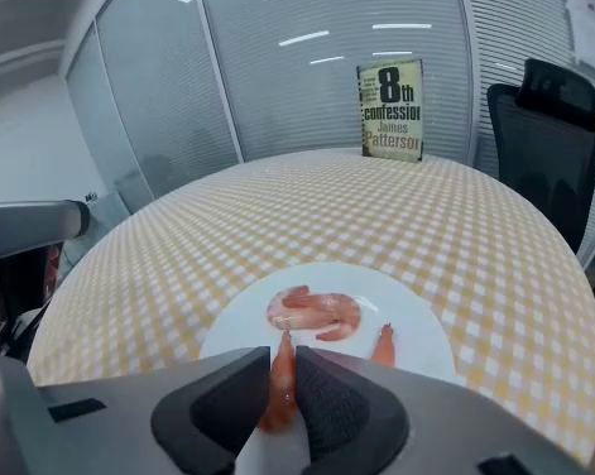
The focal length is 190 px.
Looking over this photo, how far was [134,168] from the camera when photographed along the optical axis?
1324 millimetres

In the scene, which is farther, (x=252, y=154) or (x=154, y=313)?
(x=252, y=154)

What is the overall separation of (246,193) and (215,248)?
0.655 feet

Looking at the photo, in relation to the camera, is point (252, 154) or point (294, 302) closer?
point (294, 302)

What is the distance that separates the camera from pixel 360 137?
75.4cm

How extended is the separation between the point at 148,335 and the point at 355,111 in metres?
0.911

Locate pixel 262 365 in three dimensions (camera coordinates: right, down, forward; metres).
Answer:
(-0.018, 0.068, 0.088)

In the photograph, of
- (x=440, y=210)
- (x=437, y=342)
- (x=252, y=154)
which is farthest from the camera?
(x=252, y=154)

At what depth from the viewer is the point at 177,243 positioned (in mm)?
266

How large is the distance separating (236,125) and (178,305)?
1.000 m

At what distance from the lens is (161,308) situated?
154 millimetres

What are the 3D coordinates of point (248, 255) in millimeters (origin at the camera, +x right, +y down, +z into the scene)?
(-55, 20, 207)

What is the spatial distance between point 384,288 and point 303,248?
0.315 ft

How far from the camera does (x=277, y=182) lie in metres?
0.434

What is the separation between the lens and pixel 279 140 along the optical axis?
0.879 m

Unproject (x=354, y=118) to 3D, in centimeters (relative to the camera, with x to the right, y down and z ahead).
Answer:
(23.8, -49.3, 72.3)

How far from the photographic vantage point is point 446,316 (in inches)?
4.37

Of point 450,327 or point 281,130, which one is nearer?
point 450,327

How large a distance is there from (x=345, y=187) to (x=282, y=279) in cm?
24.3

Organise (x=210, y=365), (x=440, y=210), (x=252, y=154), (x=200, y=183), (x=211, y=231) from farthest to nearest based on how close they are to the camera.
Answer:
(x=252, y=154)
(x=200, y=183)
(x=211, y=231)
(x=440, y=210)
(x=210, y=365)

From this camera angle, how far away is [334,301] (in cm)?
13.0

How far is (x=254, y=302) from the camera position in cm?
14.0

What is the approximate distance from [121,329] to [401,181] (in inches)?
18.21
